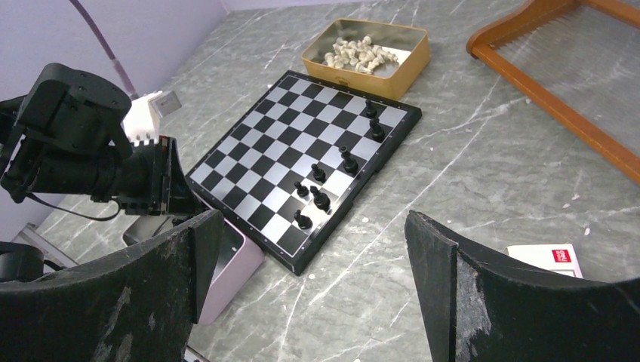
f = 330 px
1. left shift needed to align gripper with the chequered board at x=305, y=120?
Yes.
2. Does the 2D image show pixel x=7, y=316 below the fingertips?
Yes.
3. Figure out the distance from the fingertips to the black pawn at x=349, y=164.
11.4 in.
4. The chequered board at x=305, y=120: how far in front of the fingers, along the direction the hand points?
12.9 in.
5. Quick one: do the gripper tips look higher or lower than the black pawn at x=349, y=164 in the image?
Lower.
